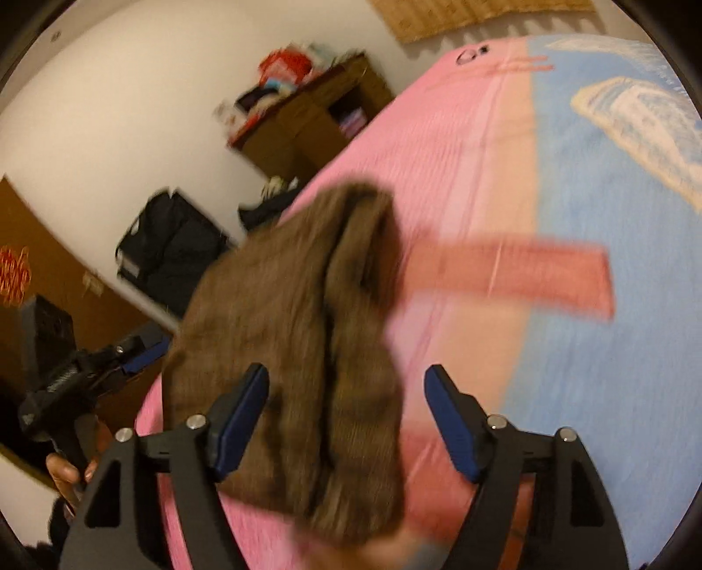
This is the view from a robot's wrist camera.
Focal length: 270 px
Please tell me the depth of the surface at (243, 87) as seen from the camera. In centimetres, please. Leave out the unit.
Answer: 141.5
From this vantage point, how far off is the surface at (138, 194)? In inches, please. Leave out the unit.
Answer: 45.3
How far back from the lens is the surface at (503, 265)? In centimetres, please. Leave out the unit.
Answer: 12.6
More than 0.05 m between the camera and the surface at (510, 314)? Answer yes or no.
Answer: yes
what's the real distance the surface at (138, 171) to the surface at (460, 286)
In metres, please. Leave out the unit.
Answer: 1.772
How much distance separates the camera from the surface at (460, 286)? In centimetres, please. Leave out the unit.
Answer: 13.5
